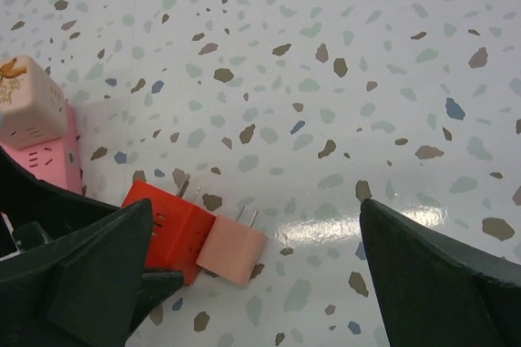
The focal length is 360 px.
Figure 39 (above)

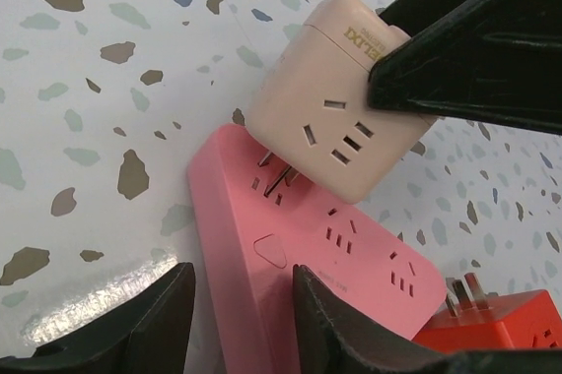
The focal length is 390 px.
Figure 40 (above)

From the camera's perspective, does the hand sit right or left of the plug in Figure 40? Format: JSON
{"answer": "left"}

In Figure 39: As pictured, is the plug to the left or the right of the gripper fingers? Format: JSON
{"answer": "left"}

